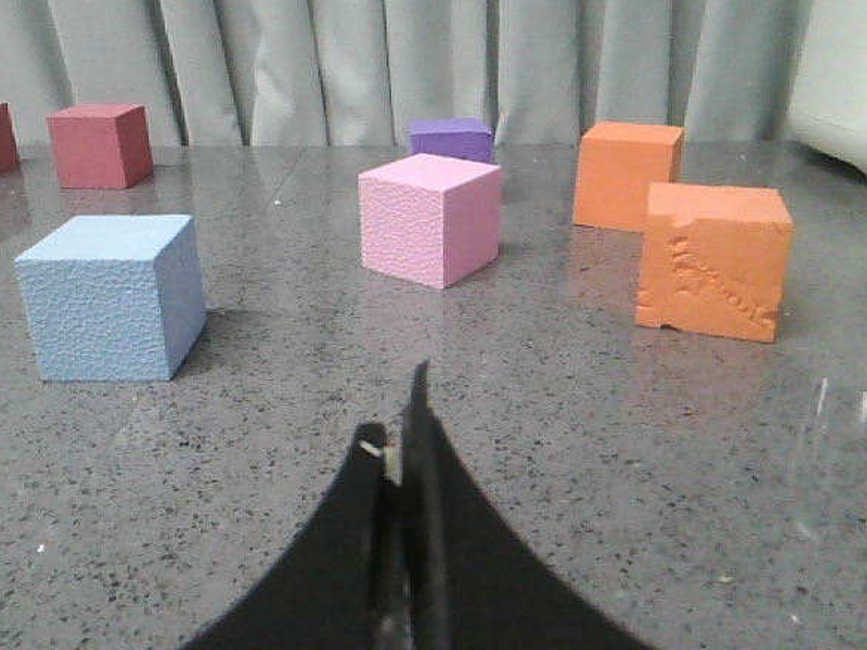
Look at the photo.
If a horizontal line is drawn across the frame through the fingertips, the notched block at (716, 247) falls above it.
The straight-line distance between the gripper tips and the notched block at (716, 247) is 10.9 inches.
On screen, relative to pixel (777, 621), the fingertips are higher.
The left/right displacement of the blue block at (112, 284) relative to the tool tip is 4.8 inches to the left.
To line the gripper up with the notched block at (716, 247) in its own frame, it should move 5.9 inches to the right and 1.5 inches down.
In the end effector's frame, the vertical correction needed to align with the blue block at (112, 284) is 1.7 inches down.
